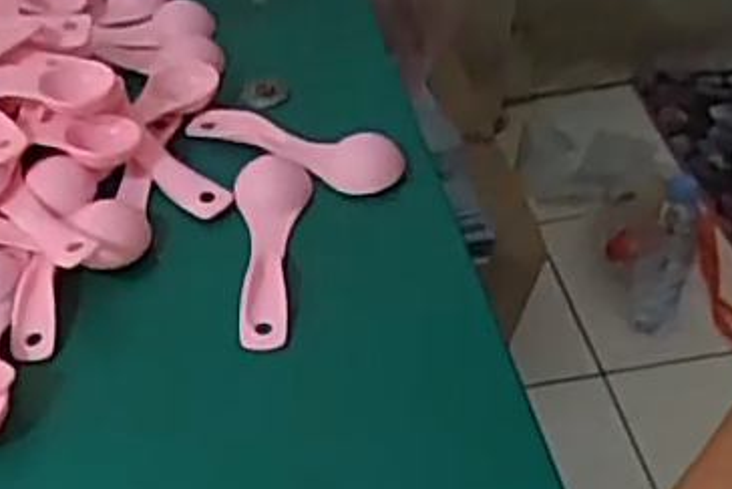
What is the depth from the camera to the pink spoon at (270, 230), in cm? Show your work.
Edge pixels: (278, 155), (246, 350)
Real span across the view ≈ 8.7 cm
Span in pixels = √((278 - 246)² + (350 - 155)²) = 198 px
Focal length ≈ 1130 px
Depth = focal length · real span / span in pixels = 1130 · 8.7 / 198 = 49.7 cm
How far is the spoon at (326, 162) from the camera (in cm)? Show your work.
Edge pixels: (186, 134), (405, 171)
Real span across the view ≈ 10.6 cm
Span in pixels = √((405 - 186)² + (171 - 134)²) = 222 px
Depth = focal length · real span / span in pixels = 1130 · 10.6 / 222 = 54.0 cm
